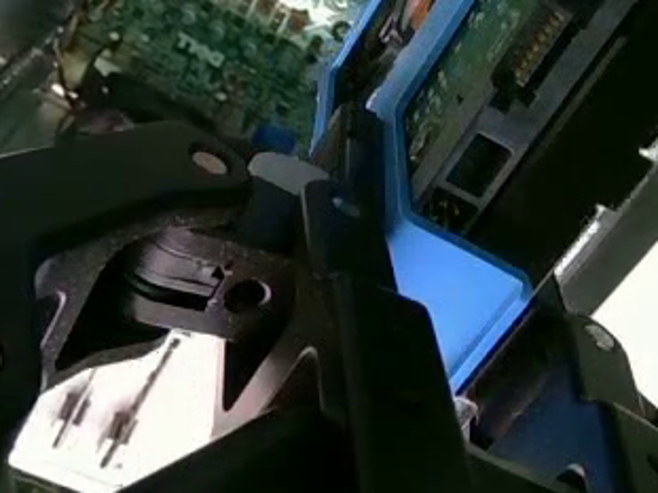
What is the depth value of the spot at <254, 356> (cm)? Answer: 11.3 cm
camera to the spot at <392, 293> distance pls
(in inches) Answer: 3.9 in
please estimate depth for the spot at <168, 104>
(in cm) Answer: 41.7 cm
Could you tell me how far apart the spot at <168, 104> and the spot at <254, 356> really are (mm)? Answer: 323 mm
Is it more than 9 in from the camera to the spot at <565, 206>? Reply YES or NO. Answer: NO
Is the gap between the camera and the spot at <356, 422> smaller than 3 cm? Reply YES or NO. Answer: NO
